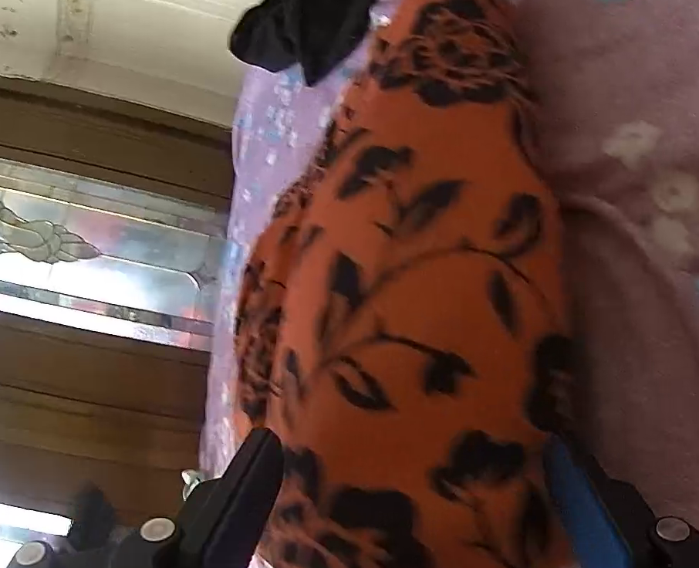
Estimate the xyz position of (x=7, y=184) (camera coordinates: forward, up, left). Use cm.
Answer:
(91.8, 24.8, 84.2)

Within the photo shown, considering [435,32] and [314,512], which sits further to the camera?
[435,32]

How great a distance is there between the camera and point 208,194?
117.3cm

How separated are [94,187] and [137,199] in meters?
0.120

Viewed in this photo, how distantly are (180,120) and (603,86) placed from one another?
1.193 metres

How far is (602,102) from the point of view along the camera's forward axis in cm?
16.3

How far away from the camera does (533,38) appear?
211mm

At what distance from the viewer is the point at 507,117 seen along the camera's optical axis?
0.155 metres

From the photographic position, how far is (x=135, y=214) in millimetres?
1075

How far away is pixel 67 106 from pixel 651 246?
130.5 cm

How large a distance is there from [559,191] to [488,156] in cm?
4.3

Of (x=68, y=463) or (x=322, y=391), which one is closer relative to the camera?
(x=322, y=391)

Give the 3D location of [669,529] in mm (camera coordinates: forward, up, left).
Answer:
(62, -44, -56)

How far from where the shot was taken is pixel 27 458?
806mm

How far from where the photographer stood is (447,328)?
12.8cm

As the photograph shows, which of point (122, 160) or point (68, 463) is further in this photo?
point (122, 160)

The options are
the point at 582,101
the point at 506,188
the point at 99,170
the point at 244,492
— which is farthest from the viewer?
the point at 99,170

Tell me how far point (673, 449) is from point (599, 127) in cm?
12.5

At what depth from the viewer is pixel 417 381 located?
0.126m

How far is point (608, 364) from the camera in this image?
0.138 meters

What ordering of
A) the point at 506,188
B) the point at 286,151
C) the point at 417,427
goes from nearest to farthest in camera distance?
the point at 417,427
the point at 506,188
the point at 286,151

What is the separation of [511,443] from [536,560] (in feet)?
0.117

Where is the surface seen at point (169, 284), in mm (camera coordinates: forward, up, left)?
(1085, 2, 434)
